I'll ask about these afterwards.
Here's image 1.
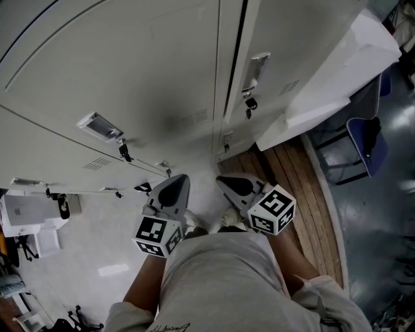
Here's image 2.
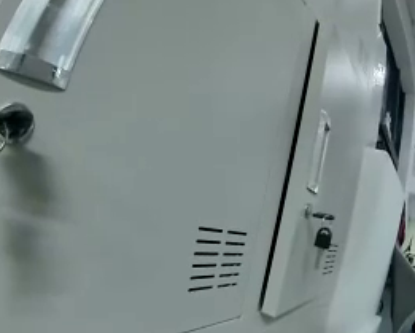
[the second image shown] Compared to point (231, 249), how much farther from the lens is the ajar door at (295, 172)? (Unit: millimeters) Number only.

57

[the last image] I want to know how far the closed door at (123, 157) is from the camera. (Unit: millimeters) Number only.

164

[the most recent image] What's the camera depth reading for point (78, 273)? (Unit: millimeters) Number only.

139

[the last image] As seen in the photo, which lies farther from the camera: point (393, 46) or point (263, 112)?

point (393, 46)

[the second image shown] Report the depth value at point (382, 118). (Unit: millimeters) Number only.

3391

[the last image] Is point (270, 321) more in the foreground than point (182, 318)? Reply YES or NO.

NO

